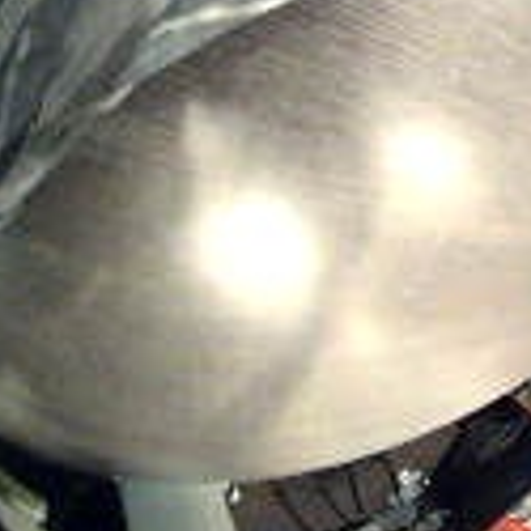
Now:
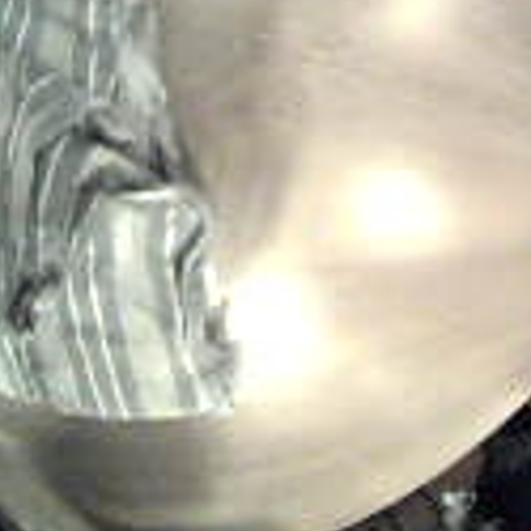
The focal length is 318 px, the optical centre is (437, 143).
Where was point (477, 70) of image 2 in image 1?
out of view
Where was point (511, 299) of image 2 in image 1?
out of view
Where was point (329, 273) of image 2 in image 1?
out of view
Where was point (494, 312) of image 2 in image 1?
out of view
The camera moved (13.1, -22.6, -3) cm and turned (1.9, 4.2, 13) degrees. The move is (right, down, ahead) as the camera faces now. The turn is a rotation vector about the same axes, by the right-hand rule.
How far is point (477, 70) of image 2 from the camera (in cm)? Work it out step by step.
Same point in image 1: out of view, so can't triangulate
Depth: about 27.1 cm
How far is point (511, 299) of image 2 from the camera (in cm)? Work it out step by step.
Same point in image 1: out of view, so can't triangulate
Depth: about 34.0 cm
